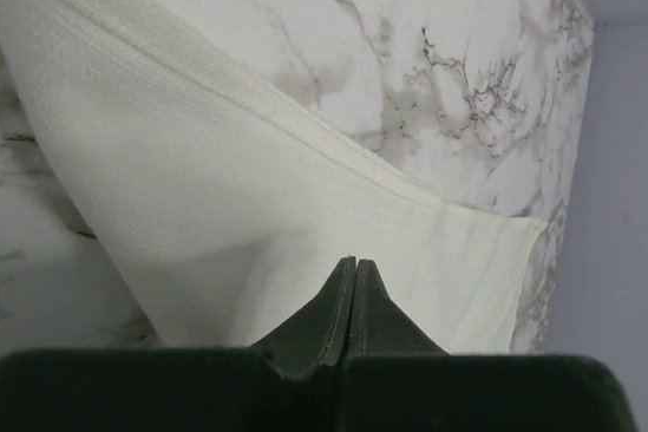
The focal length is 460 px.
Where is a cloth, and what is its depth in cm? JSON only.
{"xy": [223, 198], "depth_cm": 13.3}
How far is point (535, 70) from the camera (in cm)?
38.8
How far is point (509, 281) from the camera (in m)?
0.422
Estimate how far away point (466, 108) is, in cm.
28.0
